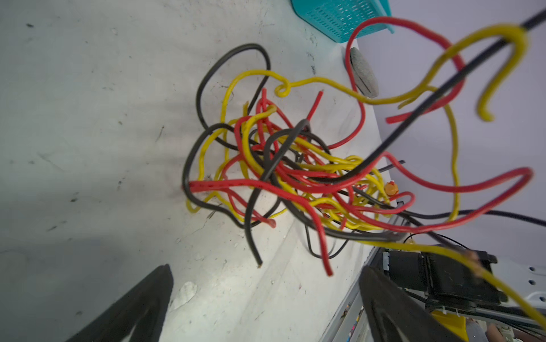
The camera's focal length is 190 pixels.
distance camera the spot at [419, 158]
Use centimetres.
59.0 cm
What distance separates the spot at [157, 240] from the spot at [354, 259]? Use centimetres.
30.0 cm
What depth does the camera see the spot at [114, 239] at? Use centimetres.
10.8 cm
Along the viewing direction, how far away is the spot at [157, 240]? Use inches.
4.9 in
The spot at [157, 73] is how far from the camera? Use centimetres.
14.2 cm
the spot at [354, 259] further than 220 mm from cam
Yes
